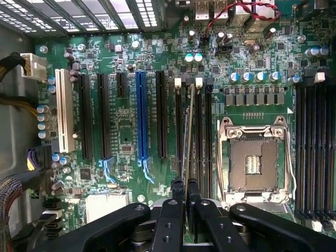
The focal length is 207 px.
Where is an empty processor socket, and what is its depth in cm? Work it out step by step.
Location: (254, 163)
Endpoints: (253, 138), (253, 191)
Apparent size = 191 − 138 = 53 px
True size ≈ 5.6 cm
Depth = focal length × true size ÷ apparent size = 207 × 5.6 ÷ 53 = 21.9 cm
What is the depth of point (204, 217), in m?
0.10
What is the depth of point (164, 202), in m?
0.11
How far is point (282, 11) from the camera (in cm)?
20.3
